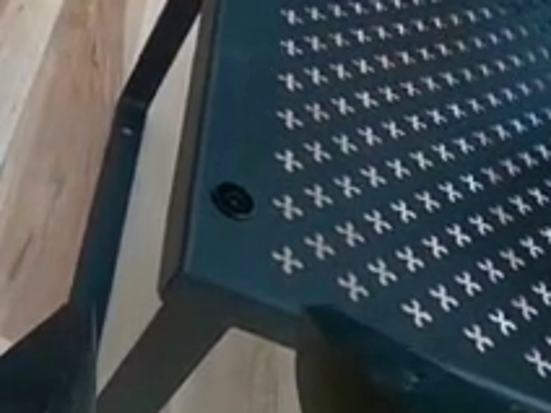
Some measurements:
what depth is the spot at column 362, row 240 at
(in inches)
7.8 inches
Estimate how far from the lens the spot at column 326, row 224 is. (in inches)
7.7 inches
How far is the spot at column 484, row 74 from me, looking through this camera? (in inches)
11.3 inches
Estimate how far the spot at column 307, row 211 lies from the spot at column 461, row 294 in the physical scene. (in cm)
4.1 centimetres
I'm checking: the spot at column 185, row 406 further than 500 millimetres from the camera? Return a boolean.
False
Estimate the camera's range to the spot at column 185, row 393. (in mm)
314 millimetres
